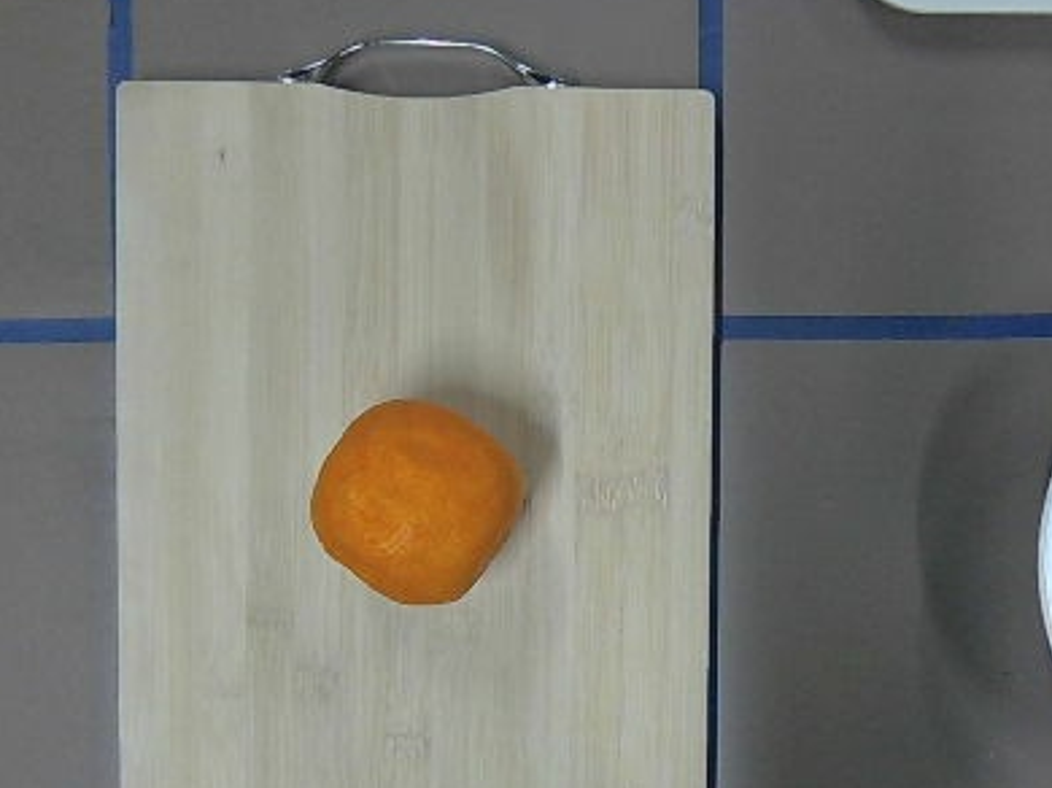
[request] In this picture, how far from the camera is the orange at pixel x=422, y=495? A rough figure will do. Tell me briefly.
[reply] From where the picture was taken, the orange at pixel x=422, y=495 is about 44 centimeters away.
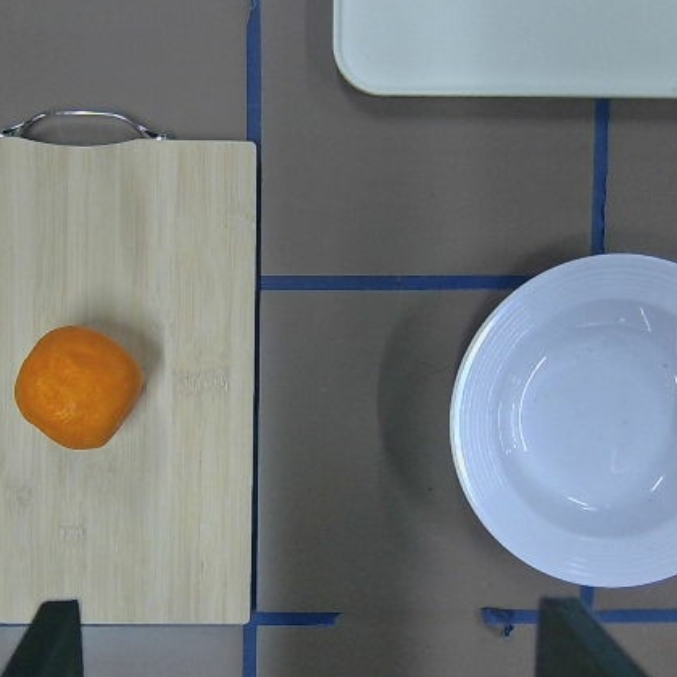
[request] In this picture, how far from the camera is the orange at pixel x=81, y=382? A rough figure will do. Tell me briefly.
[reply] From where the picture was taken, the orange at pixel x=81, y=382 is about 44 centimeters away.
